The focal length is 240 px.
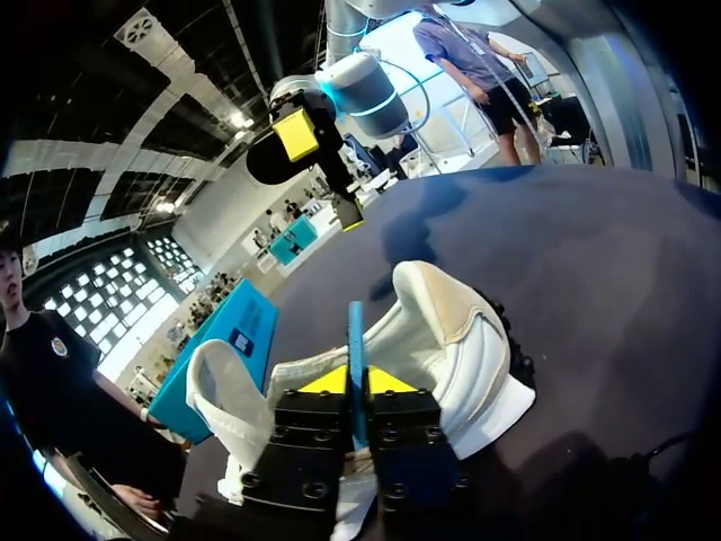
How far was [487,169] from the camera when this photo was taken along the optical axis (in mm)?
443

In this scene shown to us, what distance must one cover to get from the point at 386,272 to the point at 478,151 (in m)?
3.07

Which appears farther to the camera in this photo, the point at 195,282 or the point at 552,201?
the point at 195,282

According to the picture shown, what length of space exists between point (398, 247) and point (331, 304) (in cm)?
16.8

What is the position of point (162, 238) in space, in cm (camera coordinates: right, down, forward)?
(-687.2, -131.9, 619.3)

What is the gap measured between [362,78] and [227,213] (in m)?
7.75

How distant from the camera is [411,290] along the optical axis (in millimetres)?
117

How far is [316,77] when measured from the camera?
29.9 cm

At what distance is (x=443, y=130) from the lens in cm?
283.0

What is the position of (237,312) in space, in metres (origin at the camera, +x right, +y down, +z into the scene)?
(-0.273, 0.083, 0.483)

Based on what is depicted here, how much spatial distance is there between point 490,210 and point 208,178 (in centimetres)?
848.0

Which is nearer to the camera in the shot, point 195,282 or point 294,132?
point 294,132

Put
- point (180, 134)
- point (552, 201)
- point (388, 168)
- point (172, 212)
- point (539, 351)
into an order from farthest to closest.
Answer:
point (172, 212) > point (180, 134) > point (388, 168) > point (552, 201) > point (539, 351)

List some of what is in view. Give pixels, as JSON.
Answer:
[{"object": "insole", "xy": [355, 333]}]

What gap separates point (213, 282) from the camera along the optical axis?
687.6cm

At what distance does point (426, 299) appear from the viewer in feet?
0.33

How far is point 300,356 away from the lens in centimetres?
38.0

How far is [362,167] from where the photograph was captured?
144.02 inches
